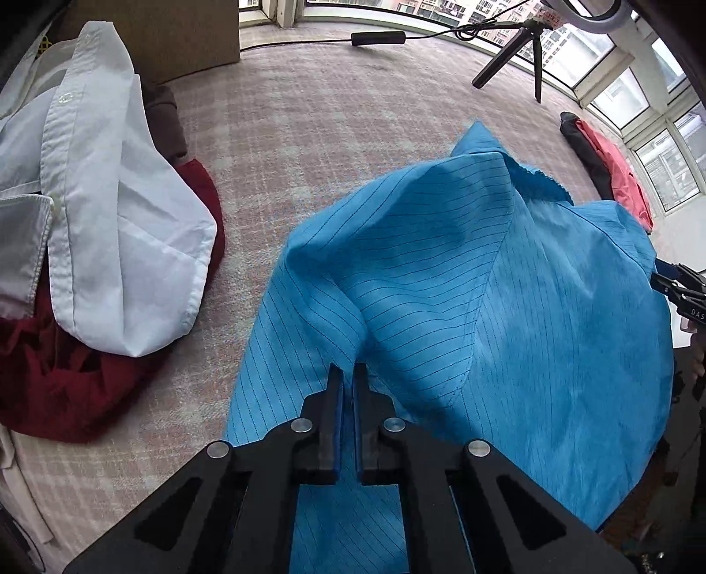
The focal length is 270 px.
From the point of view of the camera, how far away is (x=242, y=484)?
0.060 m

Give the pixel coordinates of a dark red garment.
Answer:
[57, 379]

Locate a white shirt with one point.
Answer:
(110, 198)

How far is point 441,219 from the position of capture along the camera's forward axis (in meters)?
0.135

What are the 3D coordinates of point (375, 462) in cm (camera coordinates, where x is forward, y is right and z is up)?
(6.5, 0.8, -4.6)

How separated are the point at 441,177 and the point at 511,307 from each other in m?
0.090

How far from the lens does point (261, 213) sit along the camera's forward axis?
162 mm

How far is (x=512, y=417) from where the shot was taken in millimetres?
133

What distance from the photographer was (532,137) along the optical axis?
26.3cm

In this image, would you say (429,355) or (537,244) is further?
(537,244)

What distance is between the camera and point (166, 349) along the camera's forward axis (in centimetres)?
13.2

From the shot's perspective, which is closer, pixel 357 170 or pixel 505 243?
pixel 505 243

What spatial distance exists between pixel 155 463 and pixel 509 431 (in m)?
0.222

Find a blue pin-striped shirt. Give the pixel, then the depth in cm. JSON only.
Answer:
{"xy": [507, 281], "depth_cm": 15.0}

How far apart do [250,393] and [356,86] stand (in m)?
0.280

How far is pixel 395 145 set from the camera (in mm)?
198

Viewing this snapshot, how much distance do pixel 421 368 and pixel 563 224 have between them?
20.7 cm

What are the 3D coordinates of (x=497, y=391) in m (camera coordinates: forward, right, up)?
(0.131, 0.085, -0.053)

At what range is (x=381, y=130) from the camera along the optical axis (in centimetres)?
20.0
